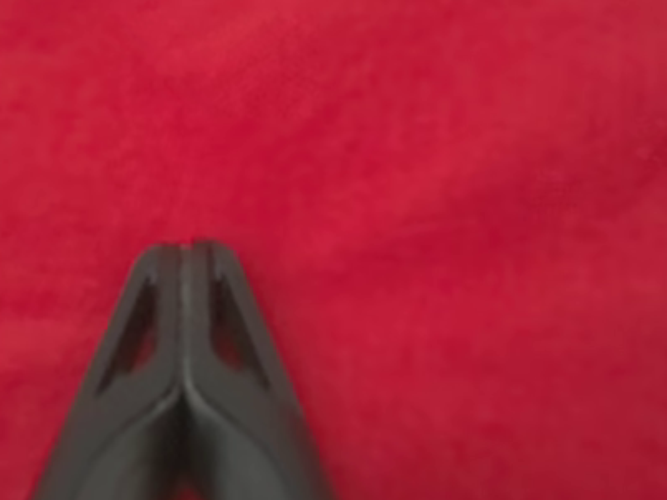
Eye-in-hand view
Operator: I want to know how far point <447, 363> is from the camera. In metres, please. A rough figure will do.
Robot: 0.09 metres
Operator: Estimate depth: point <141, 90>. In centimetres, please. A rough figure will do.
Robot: 11 centimetres
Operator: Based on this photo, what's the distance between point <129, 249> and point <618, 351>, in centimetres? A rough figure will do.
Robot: 6 centimetres
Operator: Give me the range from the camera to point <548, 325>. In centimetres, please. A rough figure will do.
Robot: 10 centimetres
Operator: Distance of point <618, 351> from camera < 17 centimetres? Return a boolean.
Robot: true
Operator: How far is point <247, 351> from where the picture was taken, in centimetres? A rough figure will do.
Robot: 9 centimetres
